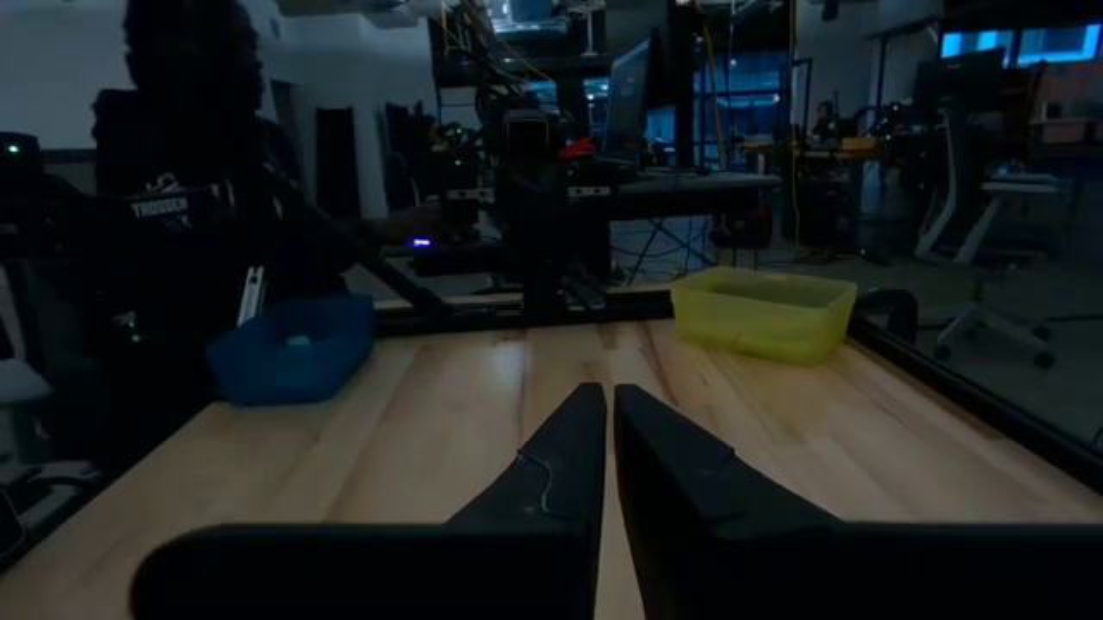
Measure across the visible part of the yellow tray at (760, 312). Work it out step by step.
Physical size ≈ 19.0 cm
Edge pixels: (672, 300), (845, 326)
Apparent size = √((845 - 672)² + (326 - 300)²) = 175 px
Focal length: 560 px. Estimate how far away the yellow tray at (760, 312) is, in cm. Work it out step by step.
Distance from the camera = focal length · physical size / apparent size = 560 · 19.0 / 175 = 60.8 cm
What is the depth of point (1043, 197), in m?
2.357
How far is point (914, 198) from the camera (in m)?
3.978
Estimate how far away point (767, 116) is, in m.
5.196
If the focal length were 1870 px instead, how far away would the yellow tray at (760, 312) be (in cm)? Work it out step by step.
Distance from the camera = focal length · physical size / apparent size = 1870 · 19.0 / 175 = 203.0 cm
